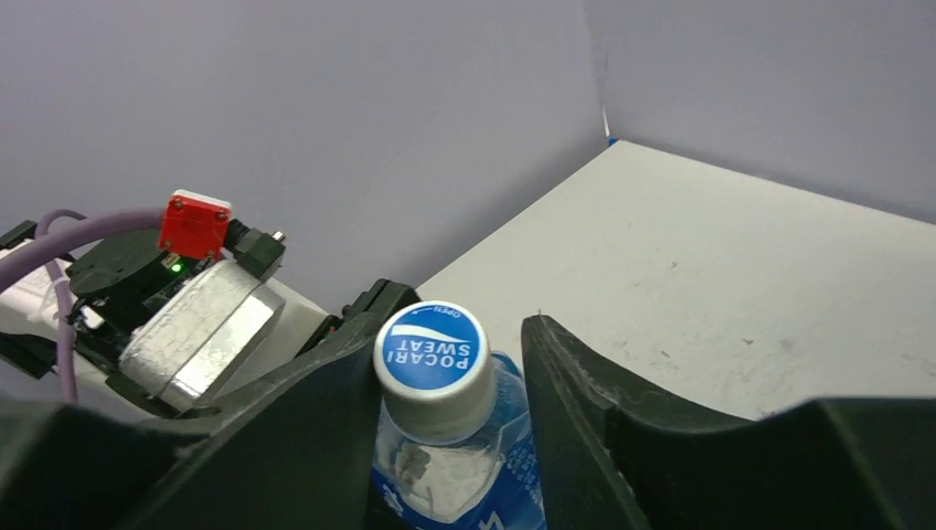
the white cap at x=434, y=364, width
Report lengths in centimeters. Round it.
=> 3 cm.
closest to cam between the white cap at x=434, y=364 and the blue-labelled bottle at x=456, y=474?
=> The white cap.
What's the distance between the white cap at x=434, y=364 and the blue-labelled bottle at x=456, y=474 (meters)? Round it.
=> 0.05 m.
